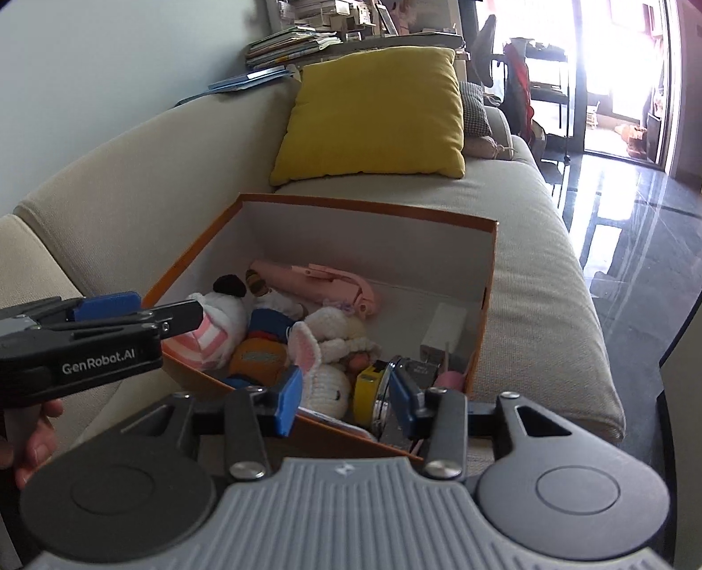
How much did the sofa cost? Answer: The photo can't tell us what the sofa cost.
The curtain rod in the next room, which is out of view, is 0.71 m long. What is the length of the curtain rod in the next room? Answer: 0.71 m
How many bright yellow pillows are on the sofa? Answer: There is one bright yellow pillow on the sofa.
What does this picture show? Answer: A gripper is in front of an open box of soft toys and small items on a light-coloured sofa, with a yellow pillow behind it and a shiny dark floor to the right.
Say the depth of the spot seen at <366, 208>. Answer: 33.0 cm.
